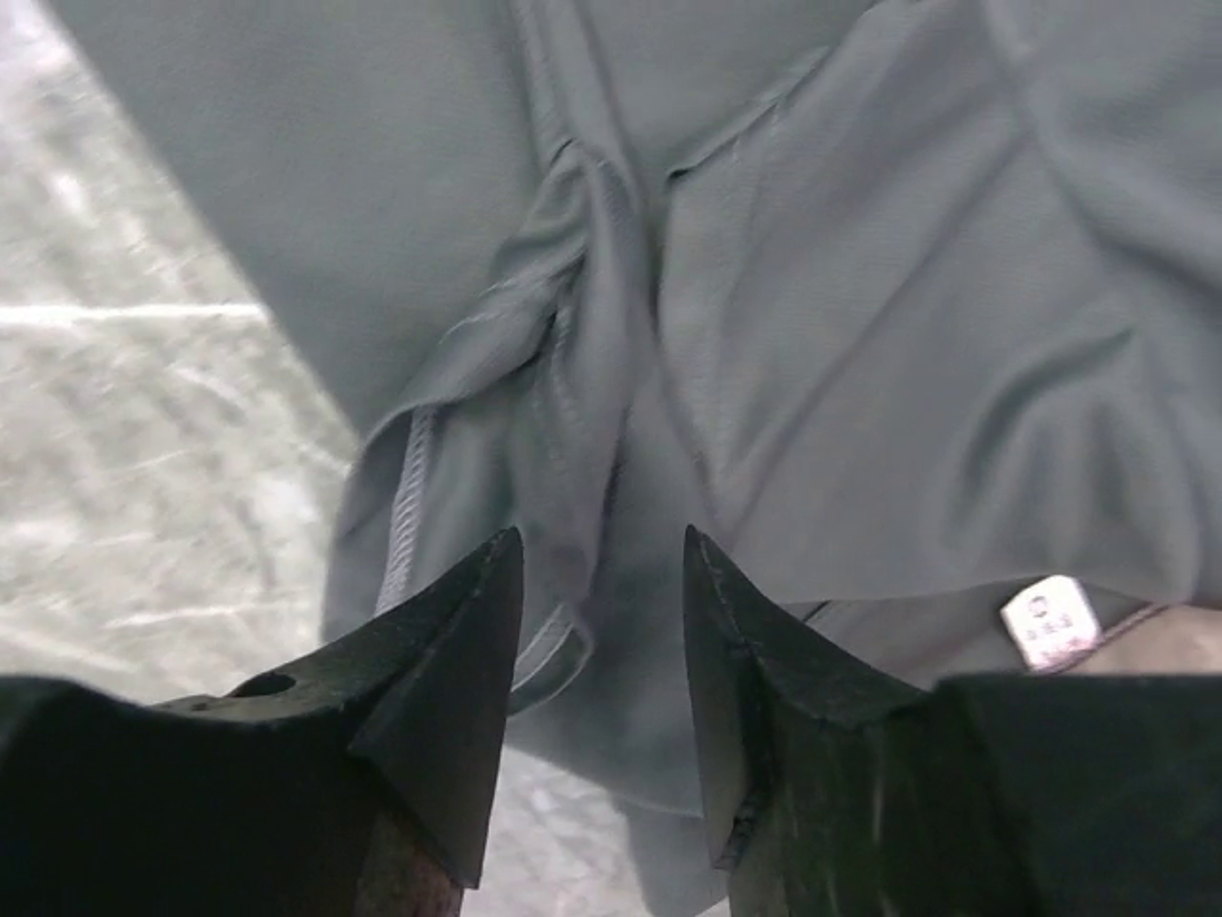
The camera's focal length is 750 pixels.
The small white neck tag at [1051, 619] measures 2.5cm across.
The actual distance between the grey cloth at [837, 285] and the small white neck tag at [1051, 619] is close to 13.1cm.
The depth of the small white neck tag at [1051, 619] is 22.2cm.
